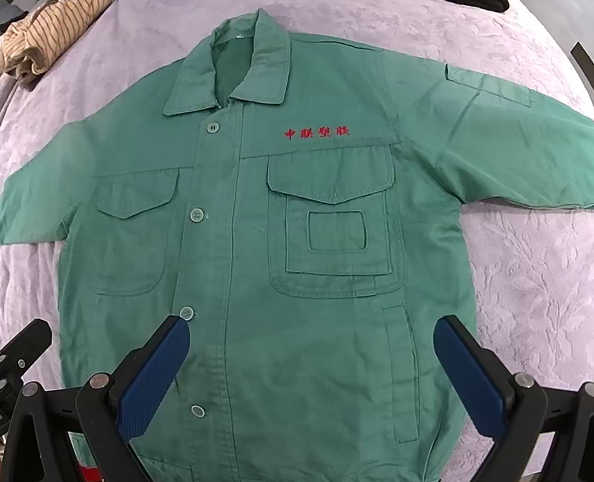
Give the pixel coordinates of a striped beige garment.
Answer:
(54, 24)

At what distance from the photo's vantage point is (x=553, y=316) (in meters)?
0.21

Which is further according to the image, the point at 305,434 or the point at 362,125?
the point at 362,125

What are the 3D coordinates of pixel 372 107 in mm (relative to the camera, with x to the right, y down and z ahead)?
(85, -153, 298)

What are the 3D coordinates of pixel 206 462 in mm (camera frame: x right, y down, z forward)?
(-100, 236, 231)

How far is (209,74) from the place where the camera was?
34.2 centimetres

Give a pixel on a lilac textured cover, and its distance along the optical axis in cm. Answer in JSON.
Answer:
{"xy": [554, 292], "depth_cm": 21.7}

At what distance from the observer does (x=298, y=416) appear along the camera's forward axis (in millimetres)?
231

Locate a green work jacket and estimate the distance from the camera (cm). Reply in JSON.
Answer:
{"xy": [243, 273], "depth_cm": 27.9}

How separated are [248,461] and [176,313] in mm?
169

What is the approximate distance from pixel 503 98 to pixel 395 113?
6.13 inches

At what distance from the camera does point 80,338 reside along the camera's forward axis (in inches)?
11.19

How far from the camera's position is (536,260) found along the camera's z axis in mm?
230

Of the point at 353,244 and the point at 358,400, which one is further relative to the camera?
the point at 353,244

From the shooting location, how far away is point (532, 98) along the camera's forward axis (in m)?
0.25

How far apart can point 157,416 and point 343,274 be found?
0.26 metres

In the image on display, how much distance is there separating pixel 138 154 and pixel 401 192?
33.4 cm

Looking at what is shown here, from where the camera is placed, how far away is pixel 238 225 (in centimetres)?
29.7

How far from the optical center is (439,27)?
1.006ft
